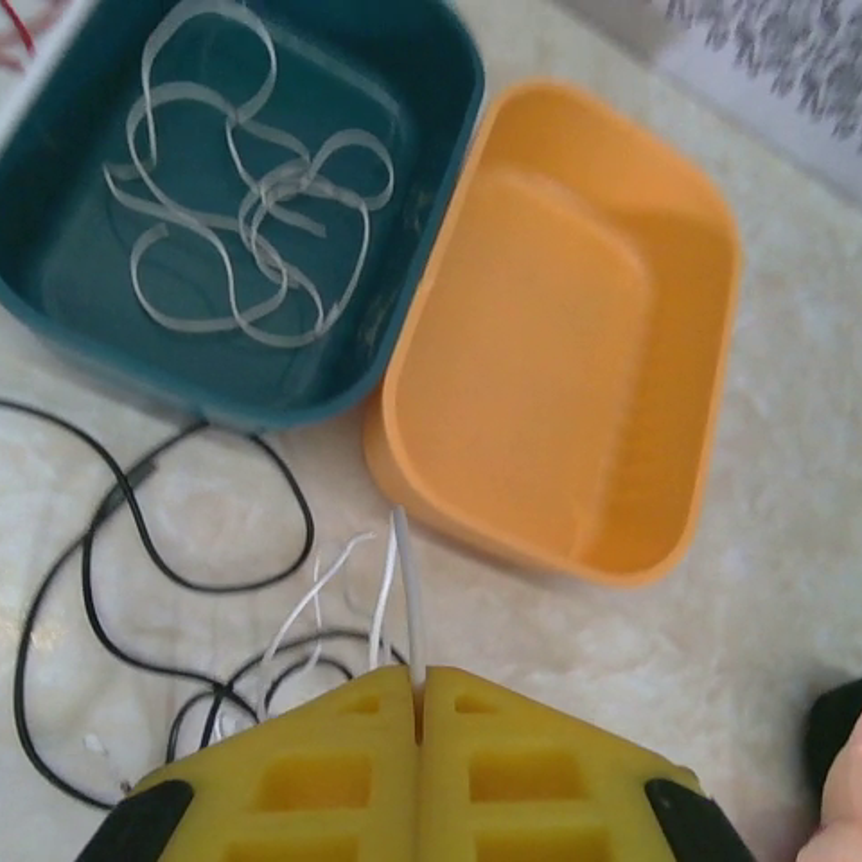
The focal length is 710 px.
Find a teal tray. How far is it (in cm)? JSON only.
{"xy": [435, 108], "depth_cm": 37.0}
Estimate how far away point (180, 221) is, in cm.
33.4
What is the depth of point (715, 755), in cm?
38.0
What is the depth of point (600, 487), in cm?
38.4
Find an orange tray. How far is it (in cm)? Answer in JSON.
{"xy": [570, 343], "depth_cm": 40.4}
